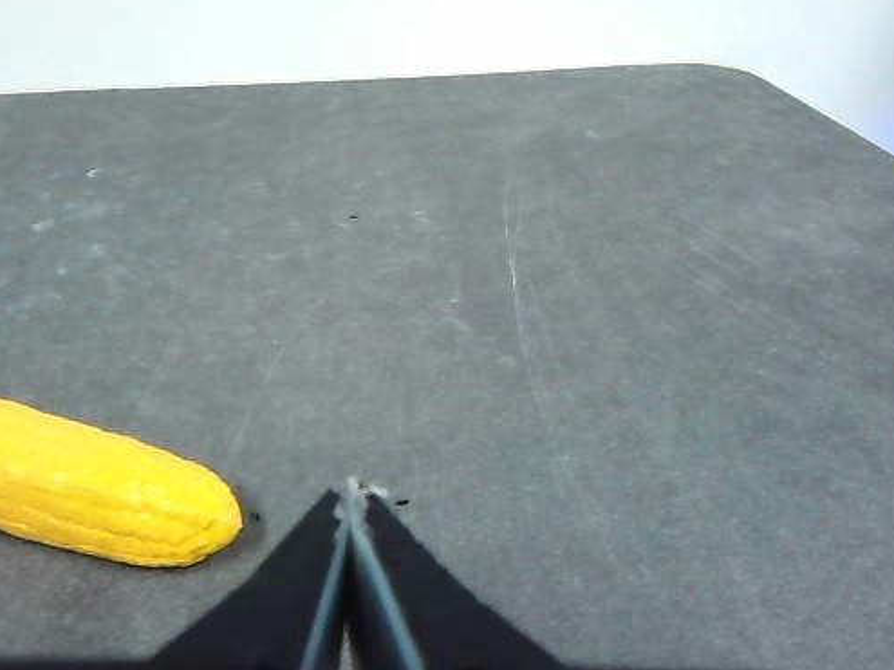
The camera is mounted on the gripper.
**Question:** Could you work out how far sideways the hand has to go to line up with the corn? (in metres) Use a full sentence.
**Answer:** To line the gripper up with the corn, it needs to move 0.096 m to the left.

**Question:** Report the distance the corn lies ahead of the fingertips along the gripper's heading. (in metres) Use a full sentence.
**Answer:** The approach-axis offset between the TCP and the corn is 0.114 m.

